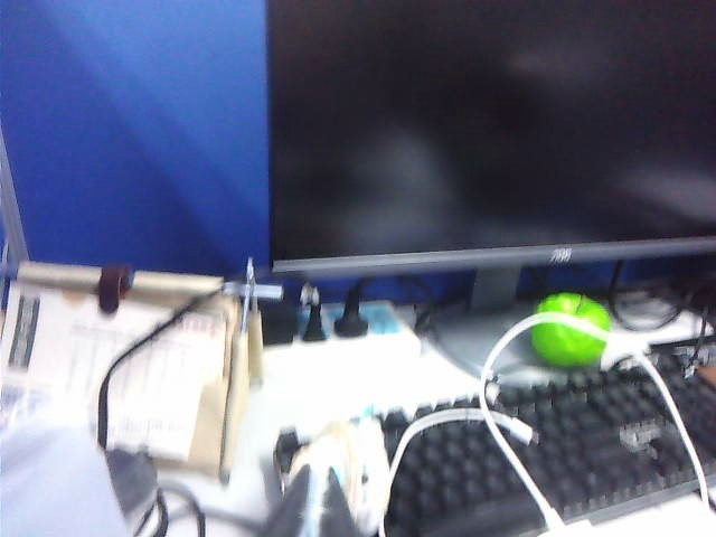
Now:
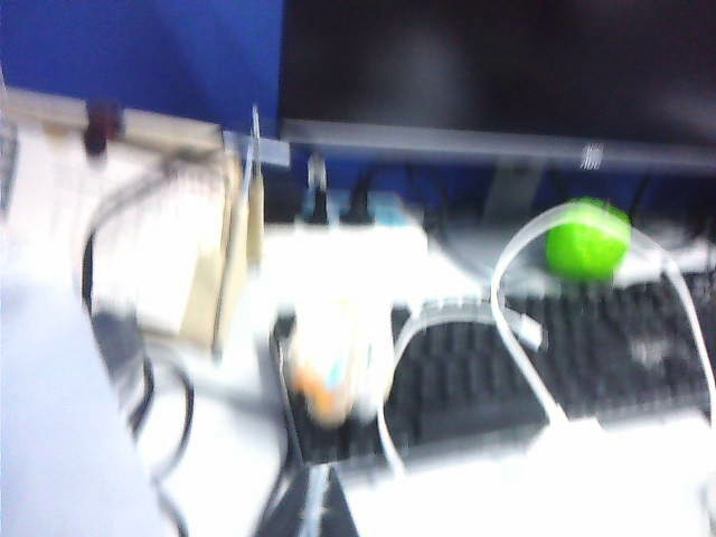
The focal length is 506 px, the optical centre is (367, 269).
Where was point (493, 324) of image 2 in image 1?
[485, 421]
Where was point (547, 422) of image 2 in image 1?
[544, 518]
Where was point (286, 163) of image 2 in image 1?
[277, 296]
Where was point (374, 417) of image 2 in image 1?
[374, 532]
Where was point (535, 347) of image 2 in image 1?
[526, 441]
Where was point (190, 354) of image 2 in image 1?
[199, 479]
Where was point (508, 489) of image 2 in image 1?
out of view
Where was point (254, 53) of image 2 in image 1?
[246, 193]
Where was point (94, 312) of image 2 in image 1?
[109, 449]
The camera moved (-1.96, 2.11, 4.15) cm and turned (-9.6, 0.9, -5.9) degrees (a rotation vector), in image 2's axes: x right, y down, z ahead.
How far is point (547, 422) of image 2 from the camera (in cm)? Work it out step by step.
In image 1: (544, 518)
Lens distortion: small
Corrected for the turn = (544, 518) rotated by (9.6, -0.9, 5.9) degrees = (503, 434)
Shift in x = 503 - 547 = -44 px
Pixels from centre = 503 - 367 = 136 px
Depth = (focal length · move right - pixels from centre · move ahead) / shift = (506 · (-1.96) - 136 · 4.15) / (-44) = (-991.76 - 564.4) / (-44) = -1556.16 / (-44) = 35.4 cm
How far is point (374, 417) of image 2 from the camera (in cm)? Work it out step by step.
In image 1: (374, 532)
Lens distortion: small
Corrected for the turn = (374, 532) rotated by (9.6, -0.9, 5.9) degrees = (345, 431)
Shift in x = 345 - 374 = -29 px
Pixels from centre = 345 - 367 = -22 px
Depth = (focal length · move right - pixels from centre · move ahead) / shift = (506 · (-1.96) - (-22) · 4.15) / (-29) = (-991.76 - (-91.3)) / (-29) = -900.46 / (-29) = 31.1 cm
